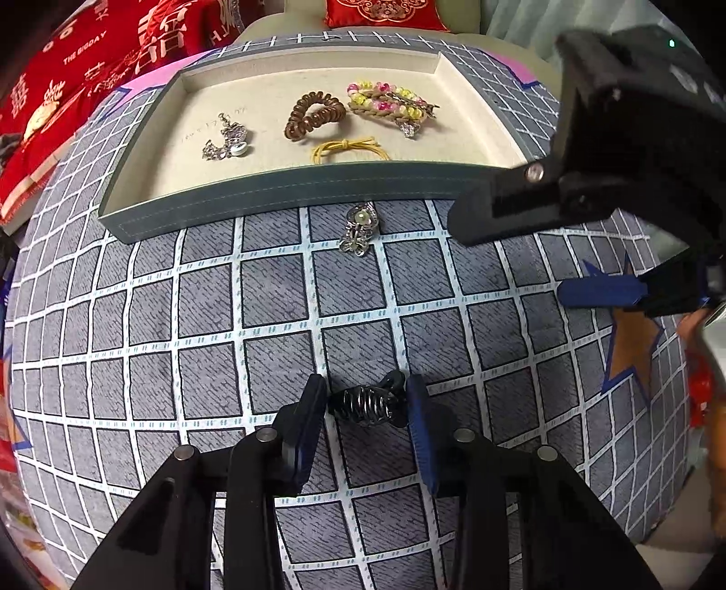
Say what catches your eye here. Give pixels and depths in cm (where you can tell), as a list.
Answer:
- yellow elastic (349,149): 17.2 cm
- grey jewelry tray (282,193): 14.0 cm
- silver brooch (358,229): 15.5 cm
- silver charm (229,145): 16.0 cm
- brown coil hair tie (313,115)
- beaded bracelet (389,106)

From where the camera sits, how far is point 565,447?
132 millimetres

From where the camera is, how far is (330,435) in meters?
0.123

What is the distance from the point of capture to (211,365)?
0.125 m

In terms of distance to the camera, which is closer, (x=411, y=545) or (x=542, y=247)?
(x=411, y=545)

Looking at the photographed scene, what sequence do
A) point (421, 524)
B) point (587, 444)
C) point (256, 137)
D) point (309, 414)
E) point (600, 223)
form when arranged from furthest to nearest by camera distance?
1. point (600, 223)
2. point (256, 137)
3. point (587, 444)
4. point (421, 524)
5. point (309, 414)

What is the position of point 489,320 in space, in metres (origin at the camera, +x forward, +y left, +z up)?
(0.150, -0.071, -0.005)

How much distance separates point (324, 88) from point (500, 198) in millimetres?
234

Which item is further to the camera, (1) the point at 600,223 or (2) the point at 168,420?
(1) the point at 600,223

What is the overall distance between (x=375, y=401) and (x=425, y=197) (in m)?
0.128

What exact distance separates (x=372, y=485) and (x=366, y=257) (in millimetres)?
120

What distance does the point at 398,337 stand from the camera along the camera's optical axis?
0.461 feet

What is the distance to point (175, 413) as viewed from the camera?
115 mm

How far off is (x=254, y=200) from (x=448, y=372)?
0.141m

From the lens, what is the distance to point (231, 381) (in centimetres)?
12.5

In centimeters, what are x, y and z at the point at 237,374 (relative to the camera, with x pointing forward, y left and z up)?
(12.6, 6.4, -3.2)

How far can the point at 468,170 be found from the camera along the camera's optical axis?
0.143 m

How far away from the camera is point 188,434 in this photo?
113 millimetres
